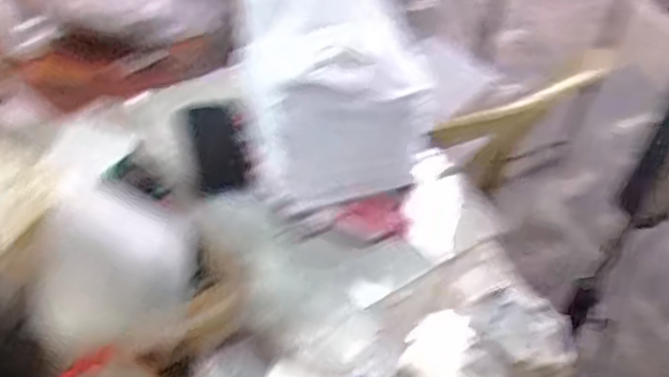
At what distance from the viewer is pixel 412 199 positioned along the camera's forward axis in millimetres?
896

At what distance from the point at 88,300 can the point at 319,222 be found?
0.29m

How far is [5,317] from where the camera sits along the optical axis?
61.0 centimetres

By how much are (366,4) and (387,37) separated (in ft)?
0.17

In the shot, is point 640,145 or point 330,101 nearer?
point 330,101

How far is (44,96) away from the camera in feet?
6.87

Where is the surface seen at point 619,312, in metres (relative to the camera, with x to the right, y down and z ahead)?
(0.671, 0.291, 1.603)

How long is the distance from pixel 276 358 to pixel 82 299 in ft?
0.66

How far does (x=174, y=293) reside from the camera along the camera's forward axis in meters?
0.71

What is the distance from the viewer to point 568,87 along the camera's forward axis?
36.91 inches

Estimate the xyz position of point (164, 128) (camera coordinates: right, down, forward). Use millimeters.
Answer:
(-232, -82, 931)

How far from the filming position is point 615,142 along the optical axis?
201.3cm

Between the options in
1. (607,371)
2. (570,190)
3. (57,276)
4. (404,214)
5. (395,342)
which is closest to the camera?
(57,276)

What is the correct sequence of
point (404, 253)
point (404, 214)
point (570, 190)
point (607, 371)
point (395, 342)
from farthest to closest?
point (570, 190)
point (607, 371)
point (404, 214)
point (404, 253)
point (395, 342)

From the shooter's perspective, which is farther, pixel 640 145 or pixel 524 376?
pixel 640 145

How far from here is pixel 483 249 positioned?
809 millimetres

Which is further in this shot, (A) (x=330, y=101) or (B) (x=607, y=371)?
(B) (x=607, y=371)

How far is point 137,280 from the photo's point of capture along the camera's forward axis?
69.9 cm

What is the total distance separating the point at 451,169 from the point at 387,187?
8.6 centimetres

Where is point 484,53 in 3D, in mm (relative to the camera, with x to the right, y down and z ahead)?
(571, -516, 2573)

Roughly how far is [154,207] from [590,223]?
1.46 m

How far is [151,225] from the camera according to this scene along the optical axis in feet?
2.46

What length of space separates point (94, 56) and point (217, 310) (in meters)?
1.71
